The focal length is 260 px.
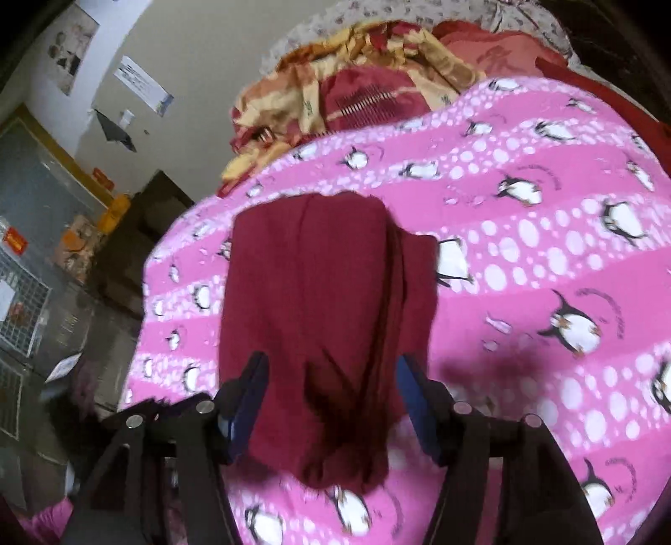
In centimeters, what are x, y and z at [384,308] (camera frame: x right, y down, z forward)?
(4.1, 1.5, 19.2)

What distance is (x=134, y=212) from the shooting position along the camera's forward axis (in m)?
1.290

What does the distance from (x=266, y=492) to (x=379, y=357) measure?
0.180 metres

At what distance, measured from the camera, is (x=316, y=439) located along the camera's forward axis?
0.519 ft

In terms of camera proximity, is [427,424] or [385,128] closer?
[427,424]

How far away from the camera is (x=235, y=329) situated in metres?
0.235

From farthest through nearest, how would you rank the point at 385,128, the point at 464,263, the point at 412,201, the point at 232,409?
the point at 385,128 → the point at 412,201 → the point at 464,263 → the point at 232,409

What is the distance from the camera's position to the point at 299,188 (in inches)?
14.40

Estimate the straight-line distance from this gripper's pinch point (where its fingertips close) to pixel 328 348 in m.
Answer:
0.056

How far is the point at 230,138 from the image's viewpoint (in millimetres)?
1231

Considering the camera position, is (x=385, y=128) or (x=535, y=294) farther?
(x=385, y=128)

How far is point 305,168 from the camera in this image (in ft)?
1.292

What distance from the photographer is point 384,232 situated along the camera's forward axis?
195 mm

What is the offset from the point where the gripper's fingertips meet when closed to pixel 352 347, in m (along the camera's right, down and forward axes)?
(0.013, 0.005, 0.049)

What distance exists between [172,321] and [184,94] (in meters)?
1.342

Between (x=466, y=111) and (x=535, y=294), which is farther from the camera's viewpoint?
(x=466, y=111)

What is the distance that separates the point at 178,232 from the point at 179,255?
11.2 cm

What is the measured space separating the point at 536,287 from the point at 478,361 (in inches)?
3.13

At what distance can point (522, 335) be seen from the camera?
15.7cm

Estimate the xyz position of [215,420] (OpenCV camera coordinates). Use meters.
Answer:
(-0.038, 0.043, 0.070)

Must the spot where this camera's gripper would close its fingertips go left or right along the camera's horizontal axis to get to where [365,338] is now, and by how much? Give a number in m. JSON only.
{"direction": "right", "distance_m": 0.023}

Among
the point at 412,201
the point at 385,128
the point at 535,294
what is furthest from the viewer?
the point at 385,128

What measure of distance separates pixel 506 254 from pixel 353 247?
134 millimetres

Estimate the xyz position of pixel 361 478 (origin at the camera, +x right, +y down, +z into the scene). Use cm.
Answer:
(2.2, 13.4, 14.6)

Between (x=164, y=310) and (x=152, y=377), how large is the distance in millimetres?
149

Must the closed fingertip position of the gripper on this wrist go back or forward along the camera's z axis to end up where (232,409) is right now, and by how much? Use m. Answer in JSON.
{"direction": "back", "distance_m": 0.056}

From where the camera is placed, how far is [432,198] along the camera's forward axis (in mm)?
232
